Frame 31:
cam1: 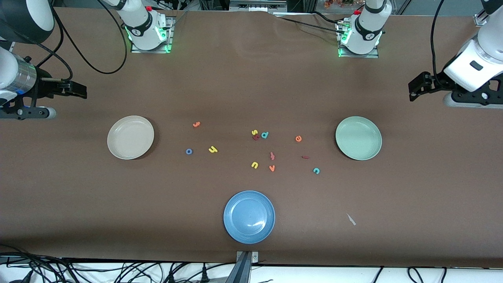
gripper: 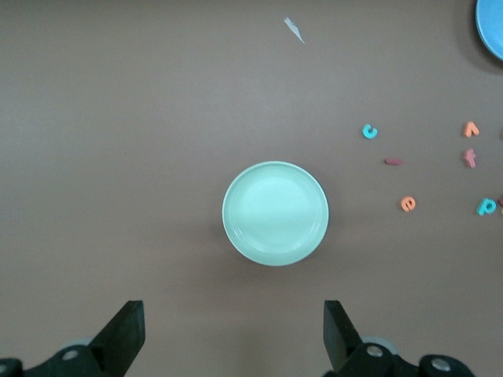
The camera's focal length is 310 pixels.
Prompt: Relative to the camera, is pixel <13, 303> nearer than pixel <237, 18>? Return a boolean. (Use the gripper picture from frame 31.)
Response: false

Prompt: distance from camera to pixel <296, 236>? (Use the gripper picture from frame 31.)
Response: Estimated at 586 mm.

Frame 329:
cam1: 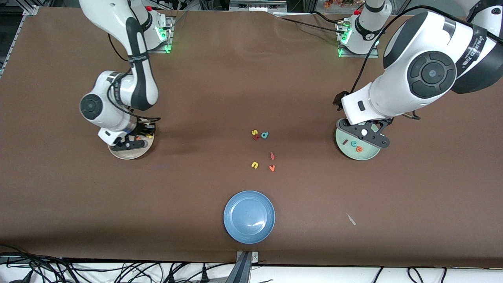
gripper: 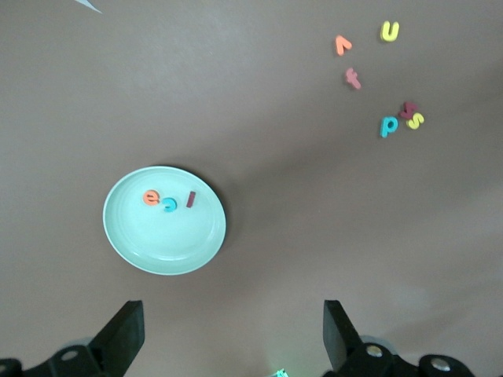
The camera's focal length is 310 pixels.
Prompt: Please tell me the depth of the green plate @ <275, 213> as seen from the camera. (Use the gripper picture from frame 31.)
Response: Estimated at 585 mm.

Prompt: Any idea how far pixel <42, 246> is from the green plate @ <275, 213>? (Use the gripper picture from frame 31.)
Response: approx 487 mm

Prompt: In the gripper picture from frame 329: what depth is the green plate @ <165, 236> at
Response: Approximately 526 mm.

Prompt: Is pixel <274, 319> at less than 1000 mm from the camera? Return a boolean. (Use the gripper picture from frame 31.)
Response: true

